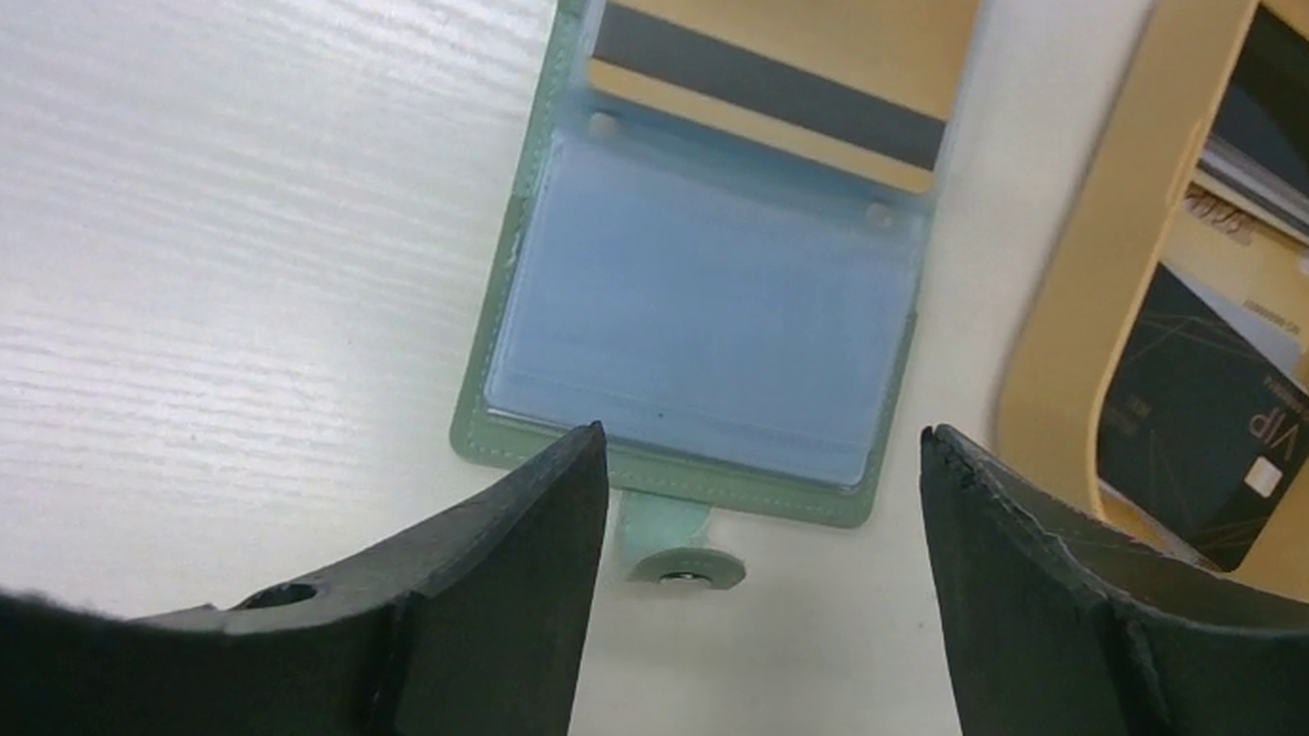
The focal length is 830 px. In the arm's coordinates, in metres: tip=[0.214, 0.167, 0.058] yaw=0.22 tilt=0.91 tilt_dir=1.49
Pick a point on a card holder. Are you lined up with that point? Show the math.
Card holder: at (699, 320)
Going straight down, the gripper lands at: (689, 411)
Gap right in the image ≈ 0.002 m
Gap up in the image ≈ 0.022 m
Image right, in the arm's axes = (cos(yaw), sin(yaw)) = (cos(0.22), sin(0.22)) = (0.976, 0.218)
Image up, in the arm's axes = (-sin(yaw), cos(yaw)) = (-0.218, 0.976)
Move = gap right * image right + gap up * image up = 0.002 * (0.976, 0.218) + 0.022 * (-0.218, 0.976) = (-0.003, 0.022) m
New position = tip + move = (0.214, 0.167) + (-0.003, 0.022) = (0.211, 0.189) m
Length of the move = sqrt((-0.003)^2 + 0.022^2) = 0.022 m
Lined up (within 0.02 m)? 0.022 >= 0.02, so no
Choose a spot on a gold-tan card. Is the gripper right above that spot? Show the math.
Gold-tan card: at (788, 25)
Going straight down, the gripper lands at: (689, 411)
Gap right in the image ≈ 0.020 m
Gap up in the image ≈ 0.089 m
Image right, in the arm's axes = (cos(yaw), sin(yaw)) = (cos(0.22), sin(0.22)) = (0.976, 0.218)
Image up, in the arm's axes = (-sin(yaw), cos(yaw)) = (-0.218, 0.976)
Move = gap right * image right + gap up * image up = 0.020 * (0.976, 0.218) + 0.089 * (-0.218, 0.976) = (0.000, 0.091) m
New position = tip + move = (0.214, 0.167) + (0.000, 0.091) = (0.214, 0.258) m
Length of the move = sqrt(0.000^2 + 0.091^2) = 0.091 m
Lined up (within 0.02 m)? 0.091 >= 0.02, so no
